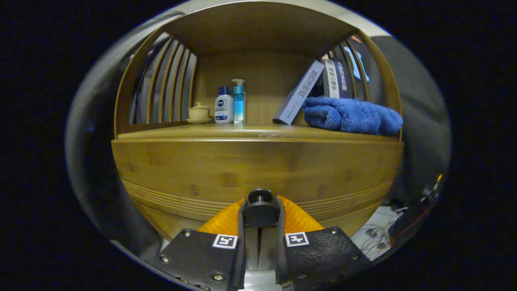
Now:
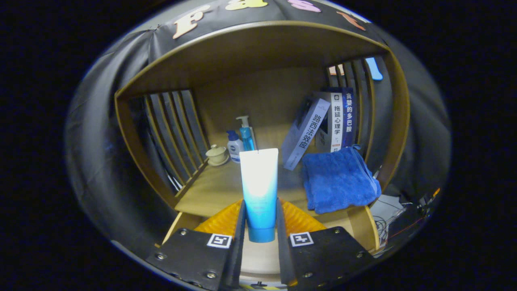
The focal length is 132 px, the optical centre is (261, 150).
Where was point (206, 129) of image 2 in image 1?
[195, 94]
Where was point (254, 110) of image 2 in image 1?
[250, 80]
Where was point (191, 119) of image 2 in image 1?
[187, 78]
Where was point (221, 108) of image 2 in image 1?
[219, 75]
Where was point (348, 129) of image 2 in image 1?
[343, 88]
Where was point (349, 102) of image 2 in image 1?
[340, 67]
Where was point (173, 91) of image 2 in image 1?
[187, 48]
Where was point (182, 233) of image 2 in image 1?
on the gripper
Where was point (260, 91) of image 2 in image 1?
[260, 65]
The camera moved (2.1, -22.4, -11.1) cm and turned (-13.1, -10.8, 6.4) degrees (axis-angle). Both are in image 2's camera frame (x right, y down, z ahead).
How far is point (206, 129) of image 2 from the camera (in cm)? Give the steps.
Same point in image 1: (195, 94)
Lens distortion: too large to triangulate
Estimated depth: about 52.2 cm
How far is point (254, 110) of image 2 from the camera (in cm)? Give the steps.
Same point in image 1: (250, 80)
Lens distortion: too large to triangulate
Estimated depth: about 46.7 cm
